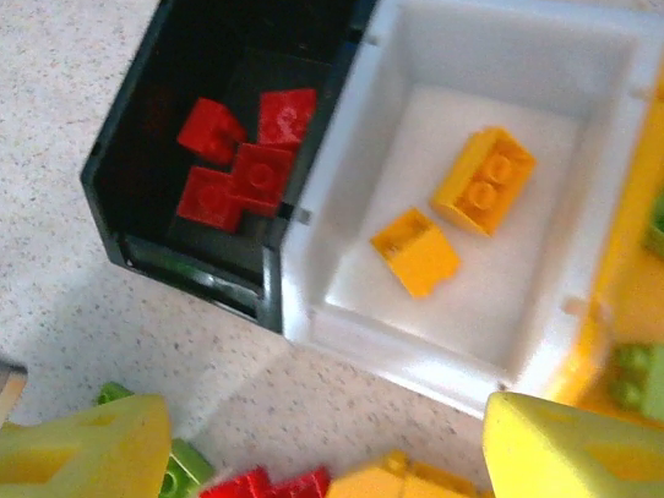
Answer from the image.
Estimate the real-world distance between the surface at (120, 378) and the black bin near (126, 152). (in millimeters)

~145mm

Does the black bin near (126, 152) lie farther from the camera than the surface at (56, 193)?

No

What's the camera's distance to the surface at (413, 330) (millimeters)?

~265mm

Estimate depth: the surface at (110, 93). (in millimeters)

~350mm

distance camera the surface at (120, 378)
(in millimeters)

~302mm

How far into the scene is the surface at (431, 225), counting from the camera (millimeters)?

~242mm

How far away from the viewer does the surface at (135, 233) sit (millimeters)?

~284mm

